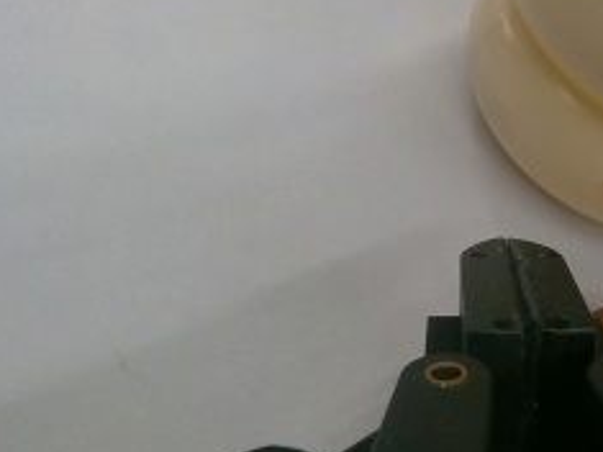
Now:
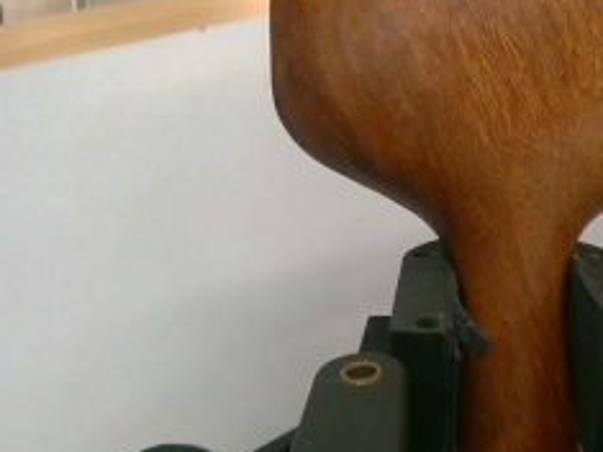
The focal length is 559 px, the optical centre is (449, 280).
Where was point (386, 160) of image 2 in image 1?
moved
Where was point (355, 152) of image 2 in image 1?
moved
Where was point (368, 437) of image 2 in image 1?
on the gripper
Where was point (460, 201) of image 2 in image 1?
moved
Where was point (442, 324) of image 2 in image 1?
on the gripper
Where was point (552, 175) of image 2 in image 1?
moved
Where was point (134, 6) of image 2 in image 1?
out of view
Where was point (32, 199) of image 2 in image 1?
out of view
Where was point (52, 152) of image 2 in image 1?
out of view
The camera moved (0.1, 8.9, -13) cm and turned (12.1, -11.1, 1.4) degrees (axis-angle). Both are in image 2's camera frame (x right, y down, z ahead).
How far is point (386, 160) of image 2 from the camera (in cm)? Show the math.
Same point in image 1: it moved, so can't triangulate
Depth by eye ~ 8.6 cm
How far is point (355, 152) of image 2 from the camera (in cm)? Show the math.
Same point in image 1: it moved, so can't triangulate
Depth by eye ~ 8.8 cm
